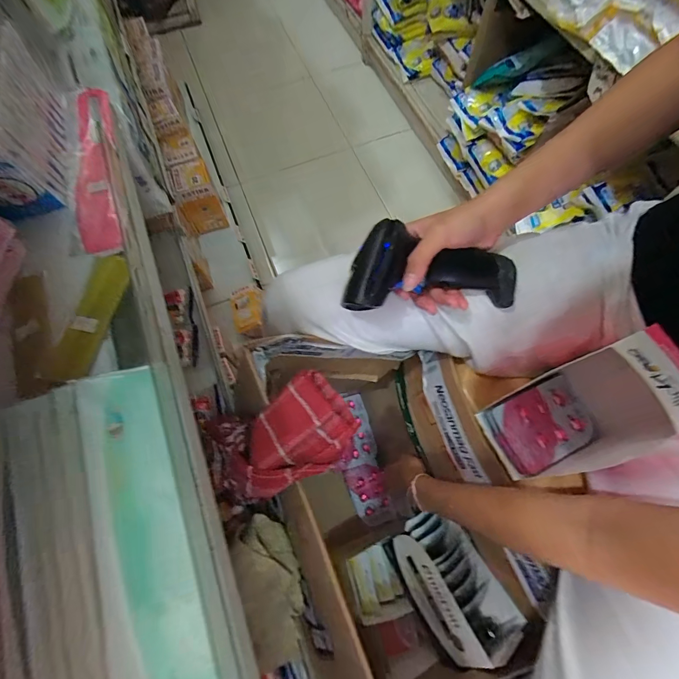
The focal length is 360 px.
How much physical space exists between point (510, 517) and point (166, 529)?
0.29 metres

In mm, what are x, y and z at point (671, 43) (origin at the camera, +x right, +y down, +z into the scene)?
(274, -244, 297)

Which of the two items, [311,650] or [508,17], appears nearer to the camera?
[311,650]

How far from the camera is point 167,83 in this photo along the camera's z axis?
998 millimetres

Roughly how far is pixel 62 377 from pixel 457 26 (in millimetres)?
1396

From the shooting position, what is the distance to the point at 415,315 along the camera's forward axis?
1.263ft

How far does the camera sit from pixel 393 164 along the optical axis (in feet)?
4.15

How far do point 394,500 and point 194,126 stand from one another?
1.17m

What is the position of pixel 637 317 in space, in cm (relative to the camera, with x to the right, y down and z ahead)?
(29.4, -2.1, 35.5)

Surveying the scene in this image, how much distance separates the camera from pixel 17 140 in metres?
0.32

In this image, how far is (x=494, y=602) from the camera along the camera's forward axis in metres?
0.54

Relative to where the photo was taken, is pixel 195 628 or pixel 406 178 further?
pixel 406 178

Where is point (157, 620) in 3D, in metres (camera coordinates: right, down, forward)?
(-0.110, 0.170, 0.217)

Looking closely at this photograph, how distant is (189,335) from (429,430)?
398 mm

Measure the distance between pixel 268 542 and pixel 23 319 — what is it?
339 mm

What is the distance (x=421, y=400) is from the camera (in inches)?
21.22

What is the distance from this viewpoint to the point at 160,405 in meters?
0.27

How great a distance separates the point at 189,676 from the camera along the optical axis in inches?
8.13

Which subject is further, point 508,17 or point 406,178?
point 406,178

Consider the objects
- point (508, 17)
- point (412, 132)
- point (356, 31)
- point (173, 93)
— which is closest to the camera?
point (508, 17)

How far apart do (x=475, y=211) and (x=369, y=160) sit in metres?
1.06

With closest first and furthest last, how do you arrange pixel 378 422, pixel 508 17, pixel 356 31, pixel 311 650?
pixel 311 650, pixel 378 422, pixel 508 17, pixel 356 31

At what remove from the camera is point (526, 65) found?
861 millimetres
